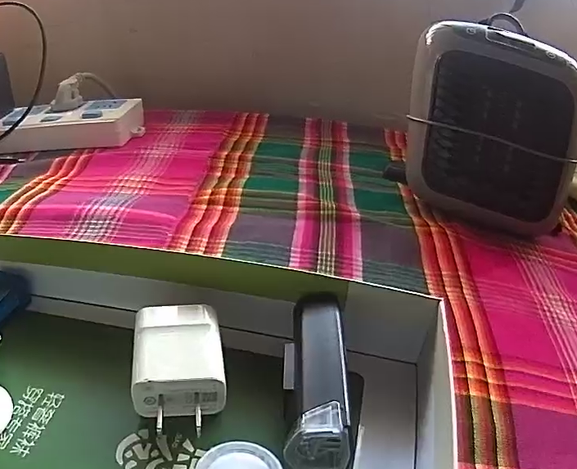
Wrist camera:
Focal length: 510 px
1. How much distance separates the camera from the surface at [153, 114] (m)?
0.51 metres
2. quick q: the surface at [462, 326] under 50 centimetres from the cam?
yes
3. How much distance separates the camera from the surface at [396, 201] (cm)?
36 centimetres
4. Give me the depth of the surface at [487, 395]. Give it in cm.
20 centimetres
